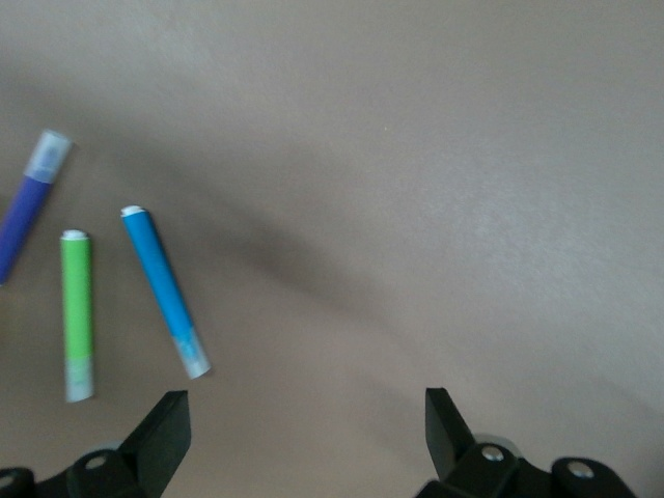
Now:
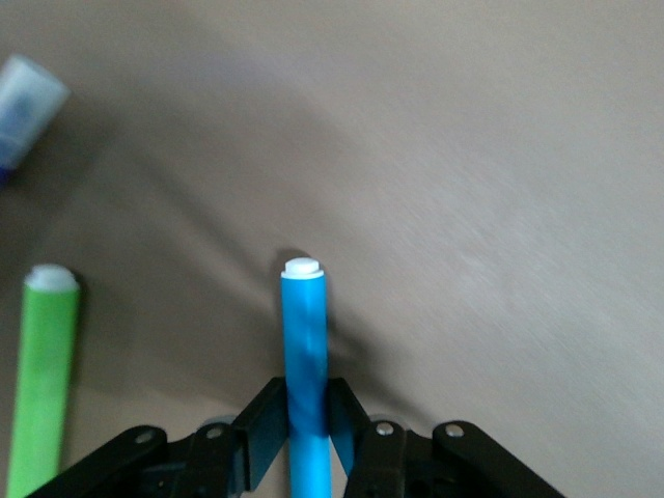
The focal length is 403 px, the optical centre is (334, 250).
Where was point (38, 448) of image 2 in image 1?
[82, 319]
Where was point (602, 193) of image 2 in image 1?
[341, 156]
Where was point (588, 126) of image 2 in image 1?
[326, 122]
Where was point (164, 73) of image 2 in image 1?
[117, 129]
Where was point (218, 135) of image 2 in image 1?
[145, 155]
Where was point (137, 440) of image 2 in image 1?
on the gripper
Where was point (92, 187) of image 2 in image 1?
[92, 188]
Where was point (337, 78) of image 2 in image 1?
[196, 119]
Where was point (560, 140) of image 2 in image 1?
[313, 132]
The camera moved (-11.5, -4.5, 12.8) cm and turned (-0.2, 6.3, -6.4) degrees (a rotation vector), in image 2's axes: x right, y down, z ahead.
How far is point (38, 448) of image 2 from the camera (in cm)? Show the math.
Same point in image 1: (82, 319)
Lens distortion: small
Without the rotation = (82, 319) rotated by (0.2, -6.3, 6.4) degrees = (9, 290)
Shift in y = 290 - 448 = -158 px
Pixels from centre = 290 - 250 = 40 px
Depth = (focal length × move down - pixels from centre × move ahead) / shift = (403 × (-4.5) - 40 × 12.8) / (-158) = (-1813.5 - 512) / (-158) = -2325.5 / (-158) = 14.7 cm
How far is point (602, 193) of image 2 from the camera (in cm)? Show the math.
Same point in image 1: (341, 156)
Lens distortion: small
Without the rotation = (341, 156) rotated by (0.2, -6.3, 6.4) degrees = (307, 153)
Shift in x = 307 - 602 = -295 px
Pixels from centre = 307 - 334 = -27 px
Depth = (focal length × move right - pixels from centre × move ahead) / shift = (403 × (-11.5) - (-27) × 12.8) / (-295) = (-4634.5 - (-345.6)) / (-295) = -4288.9 / (-295) = 14.5 cm
